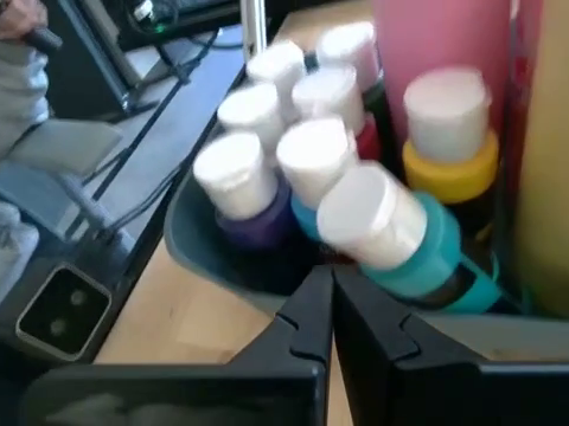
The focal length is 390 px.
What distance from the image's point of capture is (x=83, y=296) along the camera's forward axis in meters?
0.231

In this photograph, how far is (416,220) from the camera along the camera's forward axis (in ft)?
0.359

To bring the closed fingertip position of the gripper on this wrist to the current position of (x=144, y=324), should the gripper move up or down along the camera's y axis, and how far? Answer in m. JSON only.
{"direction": "down", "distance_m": 0.050}

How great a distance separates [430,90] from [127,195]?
1.838m

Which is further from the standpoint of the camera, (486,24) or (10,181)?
(10,181)

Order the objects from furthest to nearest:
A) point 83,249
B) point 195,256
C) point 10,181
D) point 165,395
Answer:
1. point 10,181
2. point 83,249
3. point 195,256
4. point 165,395

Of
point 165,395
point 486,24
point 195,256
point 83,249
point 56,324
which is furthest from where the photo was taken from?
point 83,249

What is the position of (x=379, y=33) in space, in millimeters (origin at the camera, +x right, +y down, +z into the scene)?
(36, -68, 143)

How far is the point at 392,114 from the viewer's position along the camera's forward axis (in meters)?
0.165

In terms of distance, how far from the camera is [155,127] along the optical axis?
7.051 ft

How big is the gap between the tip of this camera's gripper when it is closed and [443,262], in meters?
0.033

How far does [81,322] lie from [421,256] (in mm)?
203

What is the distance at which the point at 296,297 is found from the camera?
82 mm

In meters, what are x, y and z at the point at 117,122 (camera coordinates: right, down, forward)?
(-1.002, -0.548, 2.348)

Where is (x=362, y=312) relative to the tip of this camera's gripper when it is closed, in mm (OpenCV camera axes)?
(0, 1, -34)

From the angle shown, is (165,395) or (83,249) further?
(83,249)

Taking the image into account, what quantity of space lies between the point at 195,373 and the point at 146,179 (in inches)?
75.45

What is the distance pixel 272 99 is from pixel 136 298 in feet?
0.550

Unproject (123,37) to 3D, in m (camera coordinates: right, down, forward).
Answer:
(-0.238, -0.261, 0.575)

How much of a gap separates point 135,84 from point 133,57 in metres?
0.163

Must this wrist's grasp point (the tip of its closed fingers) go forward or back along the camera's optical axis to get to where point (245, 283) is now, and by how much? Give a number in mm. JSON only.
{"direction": "forward", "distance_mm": 57}

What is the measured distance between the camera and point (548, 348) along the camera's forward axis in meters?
0.131

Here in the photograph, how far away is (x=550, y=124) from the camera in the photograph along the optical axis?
0.338ft

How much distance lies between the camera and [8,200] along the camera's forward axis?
0.746 meters

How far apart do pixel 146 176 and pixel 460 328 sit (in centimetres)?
187.5

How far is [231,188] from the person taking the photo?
0.135m

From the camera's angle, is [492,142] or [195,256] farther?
[195,256]
